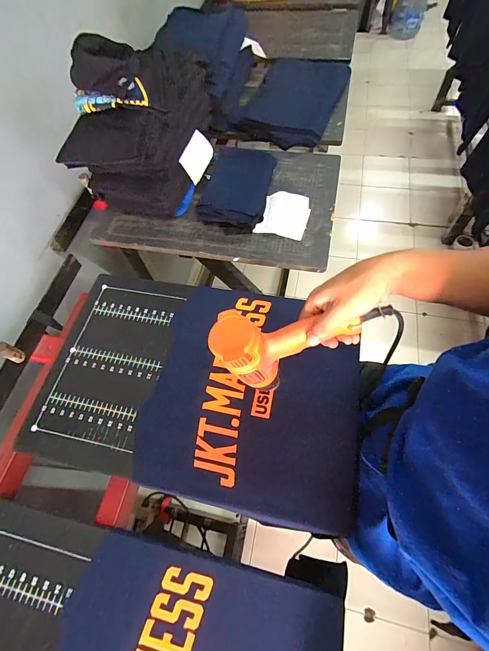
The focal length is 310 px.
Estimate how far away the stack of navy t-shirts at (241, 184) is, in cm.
81.9
